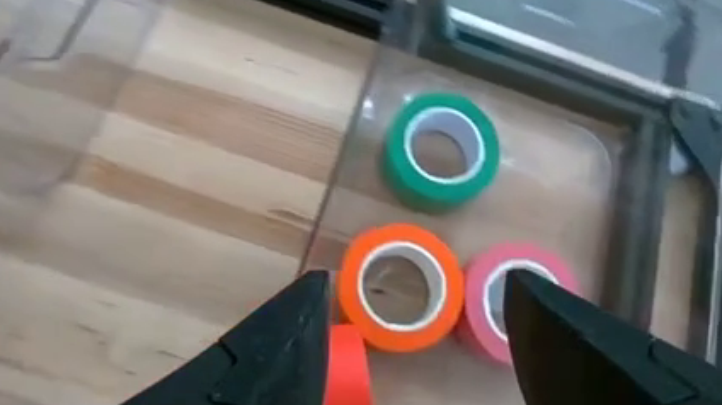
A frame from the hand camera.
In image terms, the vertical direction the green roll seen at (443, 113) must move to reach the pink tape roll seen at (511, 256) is down.
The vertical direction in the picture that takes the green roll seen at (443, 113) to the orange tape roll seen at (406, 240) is down.
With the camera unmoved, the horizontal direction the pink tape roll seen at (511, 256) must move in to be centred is left.
